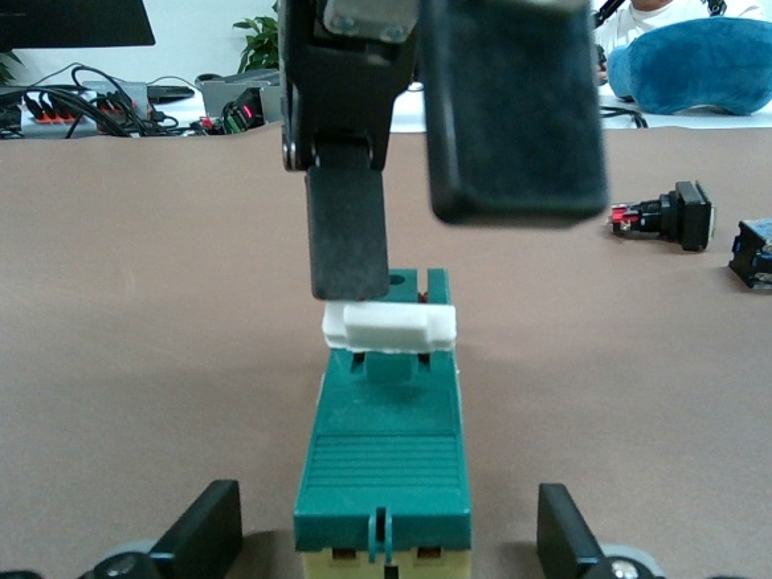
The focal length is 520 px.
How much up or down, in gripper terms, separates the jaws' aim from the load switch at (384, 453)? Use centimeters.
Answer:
2.9 up
